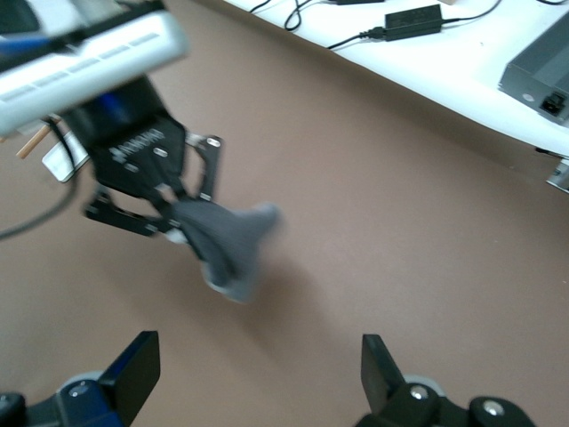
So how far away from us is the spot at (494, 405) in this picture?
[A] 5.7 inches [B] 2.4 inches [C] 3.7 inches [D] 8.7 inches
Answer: C
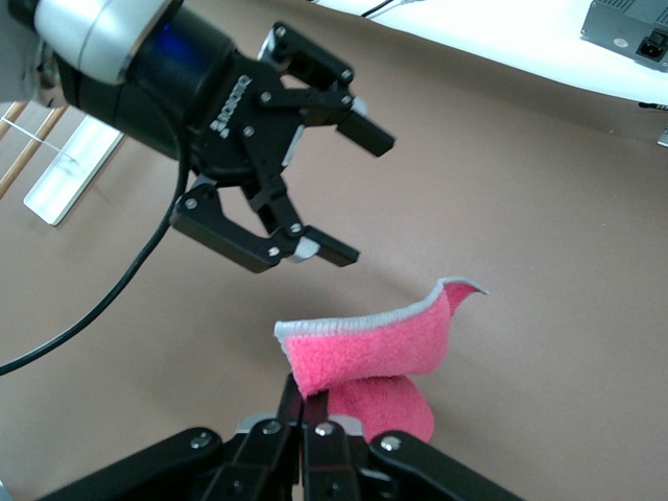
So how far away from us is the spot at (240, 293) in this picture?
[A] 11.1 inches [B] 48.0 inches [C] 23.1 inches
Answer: C
